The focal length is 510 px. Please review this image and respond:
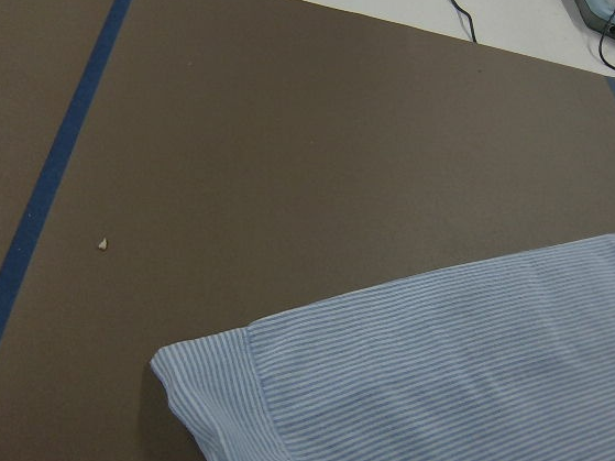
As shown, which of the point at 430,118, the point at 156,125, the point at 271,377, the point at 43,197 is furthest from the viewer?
the point at 430,118

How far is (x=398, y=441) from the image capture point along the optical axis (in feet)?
0.69

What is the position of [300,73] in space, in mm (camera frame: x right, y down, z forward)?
(-4, -106, 347)

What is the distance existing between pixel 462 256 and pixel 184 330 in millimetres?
157

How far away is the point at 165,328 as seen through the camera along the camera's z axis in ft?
0.72

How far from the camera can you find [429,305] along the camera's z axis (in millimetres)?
257

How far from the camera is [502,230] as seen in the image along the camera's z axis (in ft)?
1.00

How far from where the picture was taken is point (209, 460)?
0.617ft

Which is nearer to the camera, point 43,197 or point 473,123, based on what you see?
point 43,197

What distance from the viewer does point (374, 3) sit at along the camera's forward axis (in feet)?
2.09

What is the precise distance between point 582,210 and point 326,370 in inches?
8.61

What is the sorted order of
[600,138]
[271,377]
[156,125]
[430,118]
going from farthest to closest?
[600,138], [430,118], [156,125], [271,377]

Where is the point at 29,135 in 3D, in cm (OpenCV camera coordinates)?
(-14.2, -4.8, 26.2)

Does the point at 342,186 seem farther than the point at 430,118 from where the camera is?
No

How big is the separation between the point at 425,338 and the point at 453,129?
0.17m

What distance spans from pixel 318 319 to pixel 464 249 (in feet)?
0.34

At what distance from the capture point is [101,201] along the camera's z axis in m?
0.25

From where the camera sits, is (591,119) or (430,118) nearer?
(430,118)

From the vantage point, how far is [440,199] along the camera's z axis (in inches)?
12.15

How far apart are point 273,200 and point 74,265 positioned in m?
0.10

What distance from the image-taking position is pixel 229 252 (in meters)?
0.25

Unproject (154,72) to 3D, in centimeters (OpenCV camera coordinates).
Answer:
(-9.2, -9.6, 31.2)

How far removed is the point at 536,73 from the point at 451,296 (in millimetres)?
256
